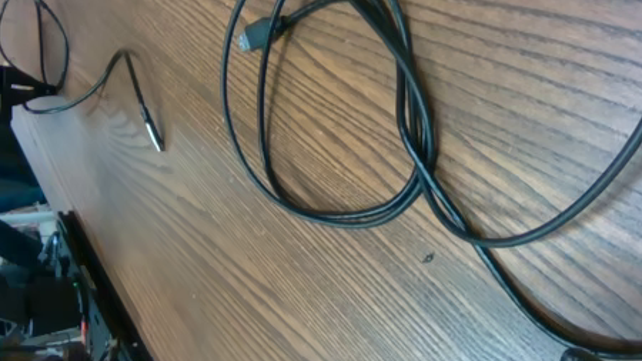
camera depth of the point at column 247, row 130: 34.8 cm.
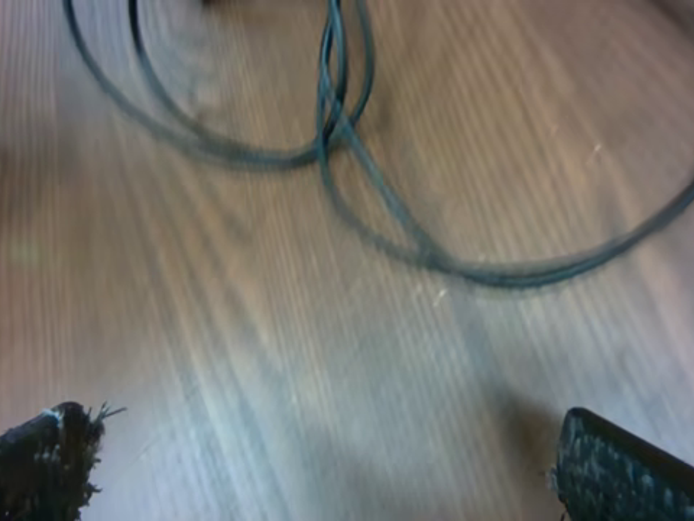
camera depth of the point at column 172, row 413: 22.4 cm.
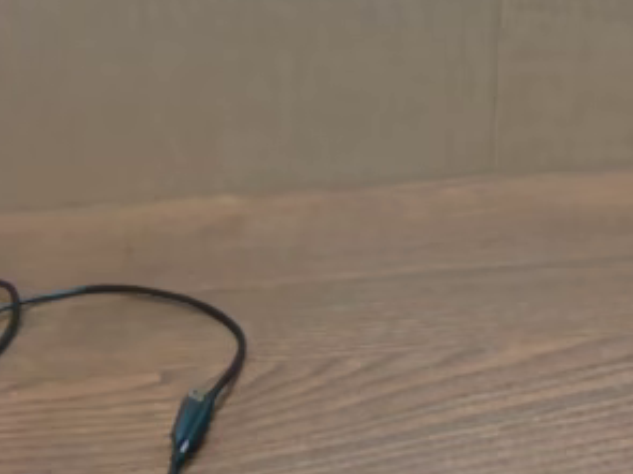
camera depth of the point at column 619, row 155: 62.3 cm.
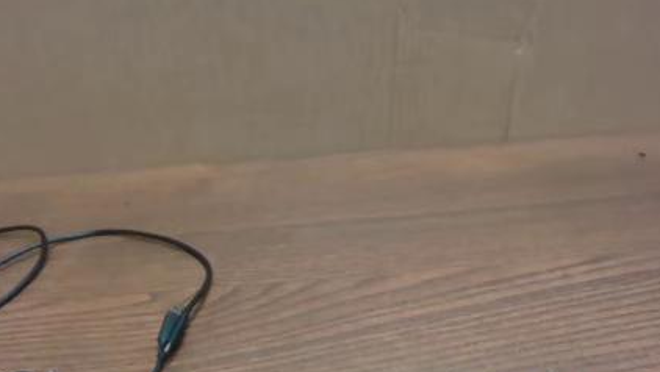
camera depth of the point at column 299, row 333: 34.6 cm.
